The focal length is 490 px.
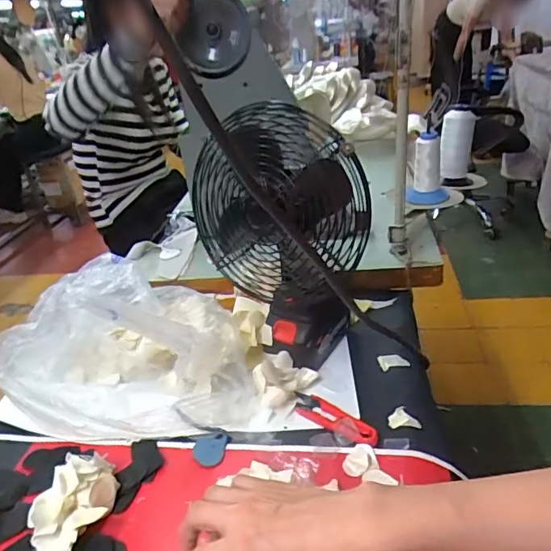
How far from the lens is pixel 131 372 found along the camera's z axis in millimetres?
608

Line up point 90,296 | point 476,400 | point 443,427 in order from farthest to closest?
point 476,400, point 443,427, point 90,296

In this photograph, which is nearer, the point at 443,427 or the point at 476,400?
the point at 443,427

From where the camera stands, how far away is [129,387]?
562 mm

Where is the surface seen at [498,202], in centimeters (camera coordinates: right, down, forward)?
(105.5, -34.4, 232.7)

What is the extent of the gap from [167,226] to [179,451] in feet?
1.975

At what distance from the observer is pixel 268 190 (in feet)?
1.595

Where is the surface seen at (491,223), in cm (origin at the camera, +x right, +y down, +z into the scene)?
(98.3, -23.6, 224.2)

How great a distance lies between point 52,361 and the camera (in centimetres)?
64.5

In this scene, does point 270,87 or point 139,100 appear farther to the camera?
point 139,100

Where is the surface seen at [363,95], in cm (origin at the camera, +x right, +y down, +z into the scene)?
(25.3, -51.5, 141.2)

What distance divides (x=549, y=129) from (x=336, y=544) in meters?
2.397

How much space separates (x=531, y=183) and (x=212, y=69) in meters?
2.165

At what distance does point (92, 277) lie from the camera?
0.528 meters

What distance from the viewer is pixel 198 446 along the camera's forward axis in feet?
1.683

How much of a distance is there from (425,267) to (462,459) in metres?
0.783

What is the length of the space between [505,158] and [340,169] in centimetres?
198.2

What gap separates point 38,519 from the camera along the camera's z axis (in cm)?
41.8

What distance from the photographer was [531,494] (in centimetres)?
34.2

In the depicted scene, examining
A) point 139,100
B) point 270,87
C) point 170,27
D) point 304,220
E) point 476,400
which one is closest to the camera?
point 304,220

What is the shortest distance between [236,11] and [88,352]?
54.8 cm

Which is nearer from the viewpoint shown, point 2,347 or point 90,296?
point 90,296

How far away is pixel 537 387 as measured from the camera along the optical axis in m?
1.532
